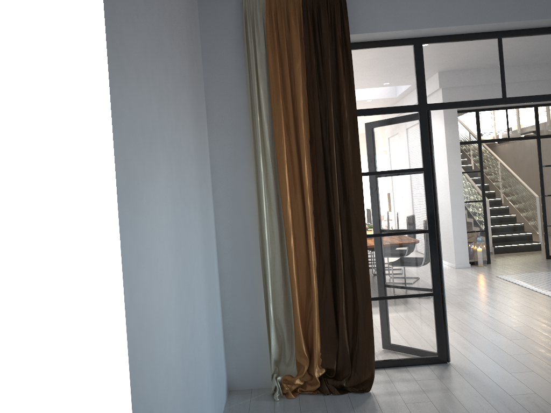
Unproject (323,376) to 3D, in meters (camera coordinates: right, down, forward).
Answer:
(0.36, 1.39, 3.62)

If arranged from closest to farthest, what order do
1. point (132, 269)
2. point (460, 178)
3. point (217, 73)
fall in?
point (132, 269) < point (217, 73) < point (460, 178)

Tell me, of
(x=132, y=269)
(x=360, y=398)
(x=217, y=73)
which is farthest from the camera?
(x=217, y=73)

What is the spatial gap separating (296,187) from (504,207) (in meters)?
8.35

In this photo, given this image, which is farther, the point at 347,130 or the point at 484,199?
the point at 484,199

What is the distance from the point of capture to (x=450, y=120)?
8116 mm

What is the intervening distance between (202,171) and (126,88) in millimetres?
1605

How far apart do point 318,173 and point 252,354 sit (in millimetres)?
1497

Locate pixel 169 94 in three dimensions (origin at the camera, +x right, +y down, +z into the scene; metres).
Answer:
(-0.54, -0.50, 2.40)

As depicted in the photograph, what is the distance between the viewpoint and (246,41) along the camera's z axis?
3.71m

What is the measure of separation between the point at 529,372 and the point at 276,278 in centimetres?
205

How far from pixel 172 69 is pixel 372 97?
1.96 m

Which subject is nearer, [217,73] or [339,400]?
[339,400]

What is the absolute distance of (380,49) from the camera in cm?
395

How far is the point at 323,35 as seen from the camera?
3616 millimetres

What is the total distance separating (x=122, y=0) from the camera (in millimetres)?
1726

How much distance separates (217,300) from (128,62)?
85.9 inches

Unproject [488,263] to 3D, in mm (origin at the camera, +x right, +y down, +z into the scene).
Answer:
(3701, 1214, 8295)

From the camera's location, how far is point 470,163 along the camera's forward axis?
831 centimetres

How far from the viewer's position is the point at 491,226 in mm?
9838

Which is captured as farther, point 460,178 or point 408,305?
point 460,178

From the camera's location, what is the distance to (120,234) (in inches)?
59.2

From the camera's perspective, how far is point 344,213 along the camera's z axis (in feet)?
11.9
